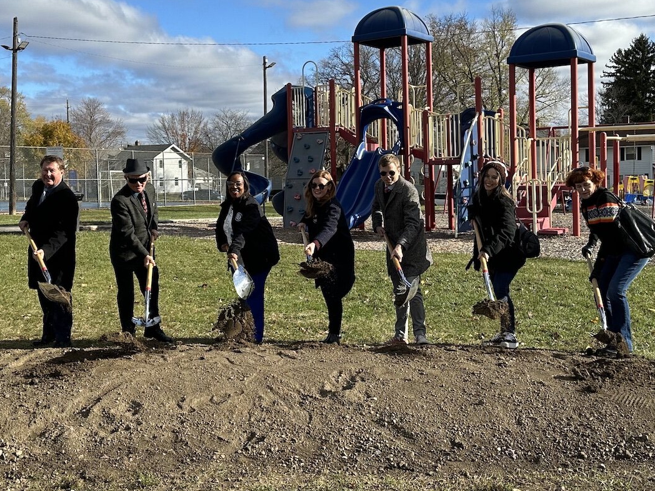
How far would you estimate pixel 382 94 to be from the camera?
19828 mm

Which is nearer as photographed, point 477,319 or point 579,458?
point 579,458

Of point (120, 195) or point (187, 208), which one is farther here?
point (187, 208)

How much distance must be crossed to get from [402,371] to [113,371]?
2.14 metres

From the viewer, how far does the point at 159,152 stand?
223ft

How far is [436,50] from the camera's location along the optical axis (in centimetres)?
4808

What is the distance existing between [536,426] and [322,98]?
16158 mm

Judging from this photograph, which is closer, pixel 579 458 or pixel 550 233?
pixel 579 458

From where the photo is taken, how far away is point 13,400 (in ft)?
18.0

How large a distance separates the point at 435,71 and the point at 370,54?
14.6 ft

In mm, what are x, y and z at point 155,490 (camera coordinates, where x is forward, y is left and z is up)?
(4338, 929, -1319)

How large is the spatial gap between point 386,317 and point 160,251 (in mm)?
8094

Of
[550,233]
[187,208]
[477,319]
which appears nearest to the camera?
[477,319]

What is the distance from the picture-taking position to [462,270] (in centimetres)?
1264

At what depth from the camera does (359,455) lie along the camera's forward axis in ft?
16.0

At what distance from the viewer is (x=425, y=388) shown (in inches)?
220

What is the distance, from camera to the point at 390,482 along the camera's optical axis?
447cm

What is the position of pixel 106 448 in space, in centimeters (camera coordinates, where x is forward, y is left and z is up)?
(491, 135, -124)

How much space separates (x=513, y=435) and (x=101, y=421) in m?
2.62

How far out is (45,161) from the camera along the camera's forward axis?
272 inches

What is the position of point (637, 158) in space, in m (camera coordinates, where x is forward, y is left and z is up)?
(60.25, -23.14, 6.50)

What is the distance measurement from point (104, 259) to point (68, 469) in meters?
10.6

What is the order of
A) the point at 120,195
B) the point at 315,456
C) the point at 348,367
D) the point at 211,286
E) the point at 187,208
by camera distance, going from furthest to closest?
the point at 187,208 > the point at 211,286 > the point at 120,195 > the point at 348,367 > the point at 315,456
